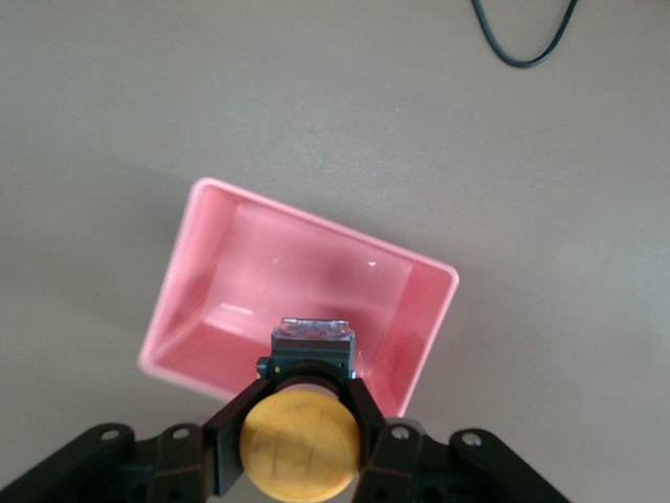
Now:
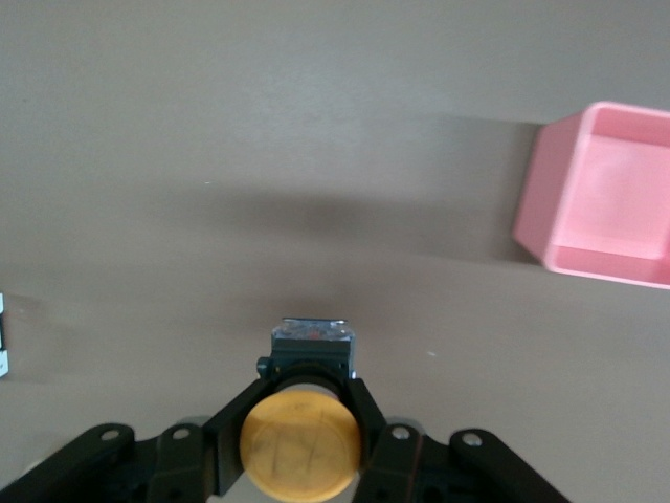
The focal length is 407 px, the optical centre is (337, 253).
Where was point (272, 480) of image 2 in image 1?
moved
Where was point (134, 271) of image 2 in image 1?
out of view
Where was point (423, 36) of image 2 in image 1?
[112, 73]
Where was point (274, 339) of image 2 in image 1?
moved
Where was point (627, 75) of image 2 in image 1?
[344, 164]
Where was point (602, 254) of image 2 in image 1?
hidden
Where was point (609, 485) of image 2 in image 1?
out of view
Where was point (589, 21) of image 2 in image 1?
[304, 96]
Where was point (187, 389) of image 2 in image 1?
out of view
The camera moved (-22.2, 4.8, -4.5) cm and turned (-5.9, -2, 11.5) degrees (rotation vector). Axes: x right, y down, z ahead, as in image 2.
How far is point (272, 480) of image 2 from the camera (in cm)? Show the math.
In image 1: it moved, so can't triangulate
Estimated depth ≈ 12.2 cm
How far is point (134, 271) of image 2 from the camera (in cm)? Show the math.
In image 1: out of view, so can't triangulate
Estimated depth ≈ 33.2 cm
